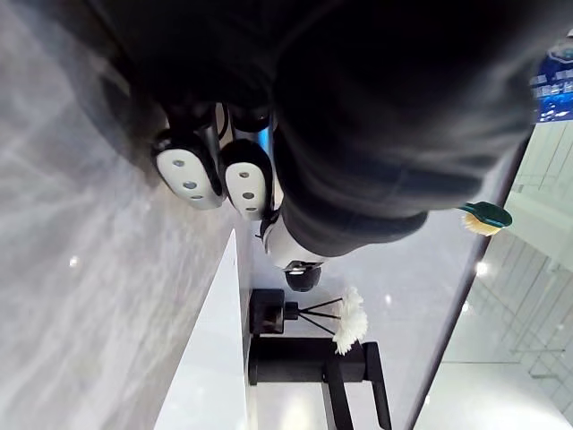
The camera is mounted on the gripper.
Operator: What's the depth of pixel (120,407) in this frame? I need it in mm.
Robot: approximately 81mm
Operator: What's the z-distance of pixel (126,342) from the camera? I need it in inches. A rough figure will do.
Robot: approximately 3in
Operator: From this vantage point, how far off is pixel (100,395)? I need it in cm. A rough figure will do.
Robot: approximately 7cm
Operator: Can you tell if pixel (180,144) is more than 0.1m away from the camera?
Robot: no
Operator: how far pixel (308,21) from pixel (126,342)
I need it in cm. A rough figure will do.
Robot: approximately 9cm
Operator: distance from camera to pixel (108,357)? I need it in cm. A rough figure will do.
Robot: approximately 7cm
